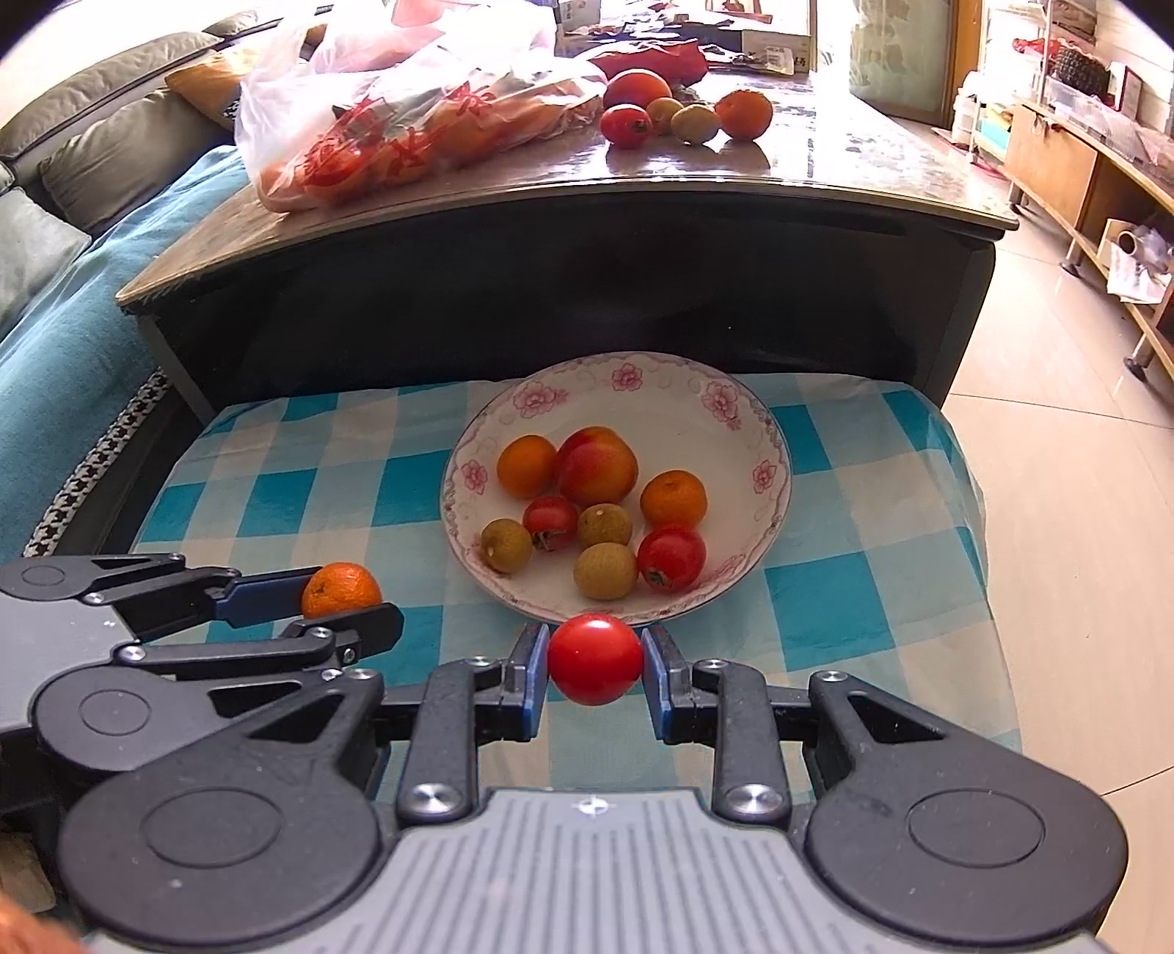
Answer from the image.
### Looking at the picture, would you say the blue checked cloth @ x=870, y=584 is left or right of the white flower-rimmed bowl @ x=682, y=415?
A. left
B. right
B

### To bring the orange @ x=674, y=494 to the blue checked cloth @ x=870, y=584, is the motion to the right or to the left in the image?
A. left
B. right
B

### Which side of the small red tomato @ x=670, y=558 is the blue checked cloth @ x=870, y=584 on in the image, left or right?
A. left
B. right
B

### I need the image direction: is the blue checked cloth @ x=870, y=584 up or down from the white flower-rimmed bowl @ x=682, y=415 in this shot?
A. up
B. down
B

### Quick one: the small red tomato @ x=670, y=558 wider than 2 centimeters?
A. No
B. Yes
B

